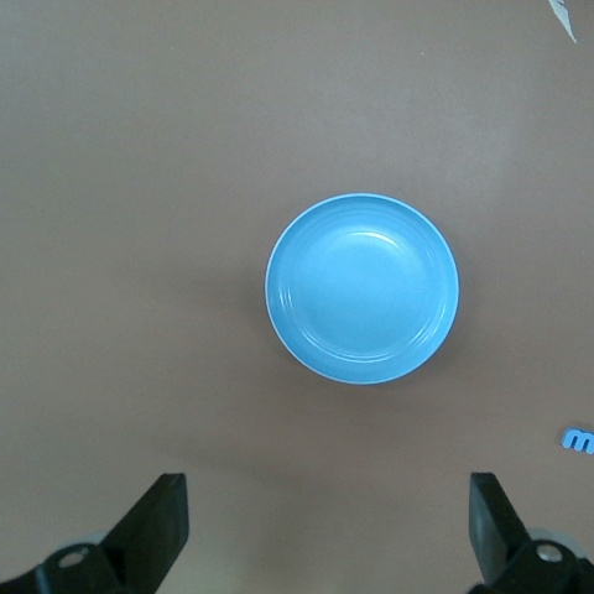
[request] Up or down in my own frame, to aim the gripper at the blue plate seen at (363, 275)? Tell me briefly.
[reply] Move the gripper up.
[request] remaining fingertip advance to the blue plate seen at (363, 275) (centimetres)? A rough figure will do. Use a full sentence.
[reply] Counting only the direction the gripper points, the blue plate seen at (363, 275) is ahead of the jaw tips by 35 cm.
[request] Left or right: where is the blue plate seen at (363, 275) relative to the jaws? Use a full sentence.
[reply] In the photo, the blue plate seen at (363, 275) is found to the right of the gripper.
